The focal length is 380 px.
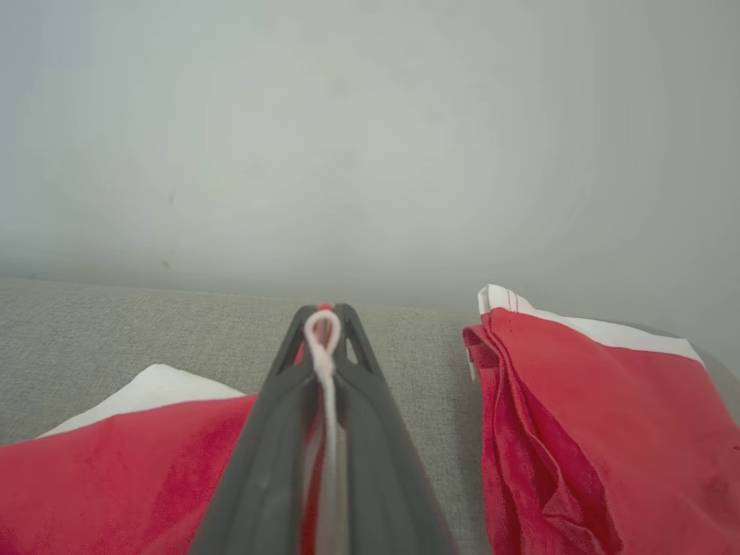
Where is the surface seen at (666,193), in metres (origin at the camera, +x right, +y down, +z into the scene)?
(0.270, -0.076, 0.361)

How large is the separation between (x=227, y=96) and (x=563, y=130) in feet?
0.895

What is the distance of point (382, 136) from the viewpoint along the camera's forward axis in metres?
0.322

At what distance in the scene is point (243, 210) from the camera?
35.8 centimetres

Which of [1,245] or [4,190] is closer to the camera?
[4,190]

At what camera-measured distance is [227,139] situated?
317 millimetres

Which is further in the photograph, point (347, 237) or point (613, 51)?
point (347, 237)

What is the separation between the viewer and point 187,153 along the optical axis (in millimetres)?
323

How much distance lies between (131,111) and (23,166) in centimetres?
13.1

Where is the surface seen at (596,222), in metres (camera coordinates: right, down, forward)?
(0.217, -0.053, 0.378)

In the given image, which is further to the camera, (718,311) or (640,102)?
(718,311)

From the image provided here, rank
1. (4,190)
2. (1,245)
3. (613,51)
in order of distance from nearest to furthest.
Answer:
1. (613,51)
2. (4,190)
3. (1,245)

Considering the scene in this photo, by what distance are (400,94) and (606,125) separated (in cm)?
17.0

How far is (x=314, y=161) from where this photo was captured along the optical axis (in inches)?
13.09

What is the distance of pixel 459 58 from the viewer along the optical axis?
29.0 centimetres

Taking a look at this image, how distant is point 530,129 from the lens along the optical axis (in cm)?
32.2

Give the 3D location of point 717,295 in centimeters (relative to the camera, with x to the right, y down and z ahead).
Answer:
(39.7, 2.1, 44.4)

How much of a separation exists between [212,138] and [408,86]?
0.546 feet

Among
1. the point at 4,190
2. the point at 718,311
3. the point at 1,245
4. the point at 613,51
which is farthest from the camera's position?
the point at 718,311

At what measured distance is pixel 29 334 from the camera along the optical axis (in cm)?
23.7

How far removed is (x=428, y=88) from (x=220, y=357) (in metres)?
0.252

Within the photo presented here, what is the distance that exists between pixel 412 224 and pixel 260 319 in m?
0.179

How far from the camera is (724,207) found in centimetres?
37.2
